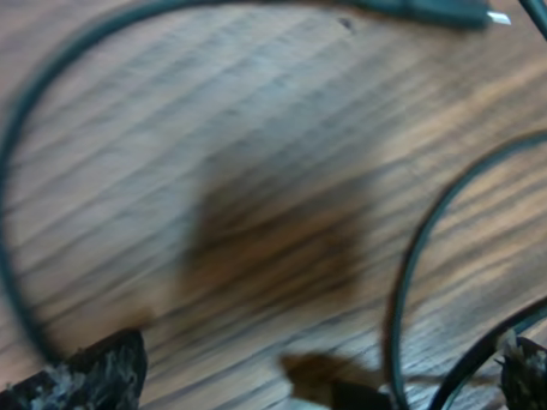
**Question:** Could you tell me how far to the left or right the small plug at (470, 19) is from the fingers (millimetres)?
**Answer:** 42 right

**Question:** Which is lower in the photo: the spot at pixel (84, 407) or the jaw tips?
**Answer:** the spot at pixel (84, 407)

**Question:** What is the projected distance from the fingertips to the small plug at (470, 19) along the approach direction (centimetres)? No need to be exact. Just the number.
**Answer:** 6

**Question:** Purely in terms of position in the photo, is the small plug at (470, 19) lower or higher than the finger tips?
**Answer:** higher

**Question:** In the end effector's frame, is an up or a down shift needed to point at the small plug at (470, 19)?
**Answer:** up

